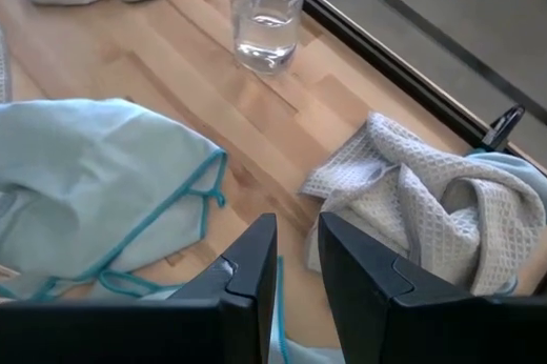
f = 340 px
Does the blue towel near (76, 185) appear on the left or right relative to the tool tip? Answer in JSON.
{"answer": "left"}
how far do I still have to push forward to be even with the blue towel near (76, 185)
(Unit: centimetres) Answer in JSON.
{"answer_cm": 19.8}
